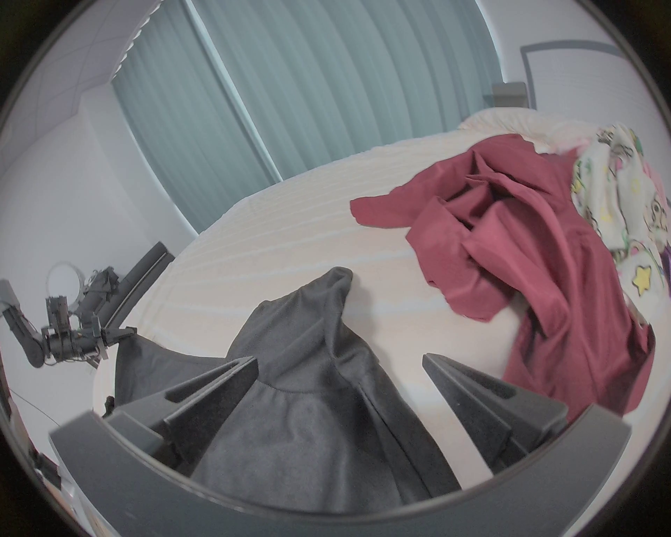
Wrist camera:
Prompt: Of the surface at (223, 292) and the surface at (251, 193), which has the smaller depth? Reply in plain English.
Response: The closer one is the surface at (223, 292).

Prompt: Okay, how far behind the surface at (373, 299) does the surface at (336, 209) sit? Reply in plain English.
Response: By about 20.6 cm.

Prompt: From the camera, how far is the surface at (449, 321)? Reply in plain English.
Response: Roughly 13.3 cm.

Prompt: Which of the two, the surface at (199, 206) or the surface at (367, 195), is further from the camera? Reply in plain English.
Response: The surface at (199, 206), by depth.

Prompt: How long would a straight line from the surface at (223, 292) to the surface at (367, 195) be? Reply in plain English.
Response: Around 36.1 cm.

